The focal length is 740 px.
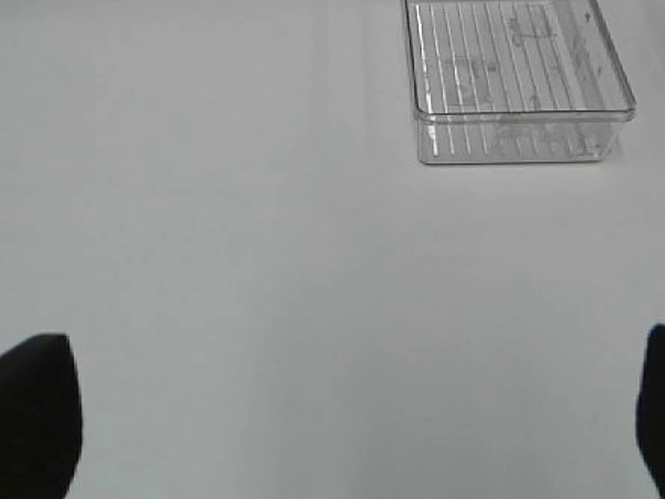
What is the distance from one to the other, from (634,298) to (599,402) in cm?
6.9

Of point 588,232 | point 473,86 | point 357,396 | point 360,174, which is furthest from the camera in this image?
point 473,86

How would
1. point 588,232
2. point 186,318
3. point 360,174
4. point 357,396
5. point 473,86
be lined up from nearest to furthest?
point 357,396, point 186,318, point 588,232, point 360,174, point 473,86

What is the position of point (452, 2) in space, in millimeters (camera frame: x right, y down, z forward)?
(95, -195, 572)

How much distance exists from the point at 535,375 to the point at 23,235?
0.983 ft

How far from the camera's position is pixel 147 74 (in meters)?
0.53

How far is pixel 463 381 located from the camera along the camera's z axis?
0.39 meters

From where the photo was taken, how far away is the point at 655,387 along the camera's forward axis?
0.382 ft

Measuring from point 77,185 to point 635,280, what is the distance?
0.34 m

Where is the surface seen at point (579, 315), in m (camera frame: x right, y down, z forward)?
(0.135, 0.036, 0.408)

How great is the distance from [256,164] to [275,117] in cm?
4.4

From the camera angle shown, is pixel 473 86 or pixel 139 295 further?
pixel 473 86

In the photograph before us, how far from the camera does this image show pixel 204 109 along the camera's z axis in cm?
50.6

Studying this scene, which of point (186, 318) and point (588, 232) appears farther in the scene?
point (588, 232)

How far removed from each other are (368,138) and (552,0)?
0.21 meters

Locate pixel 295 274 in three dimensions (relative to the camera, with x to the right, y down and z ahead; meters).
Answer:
(-0.021, 0.014, 0.426)

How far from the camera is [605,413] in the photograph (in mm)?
375

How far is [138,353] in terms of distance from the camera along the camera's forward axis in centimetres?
40.0

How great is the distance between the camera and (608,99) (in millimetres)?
471

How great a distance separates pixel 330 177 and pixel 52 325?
0.18 metres

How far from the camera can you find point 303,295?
0.42 metres

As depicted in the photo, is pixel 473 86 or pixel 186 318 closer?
pixel 186 318

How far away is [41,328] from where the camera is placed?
409 mm
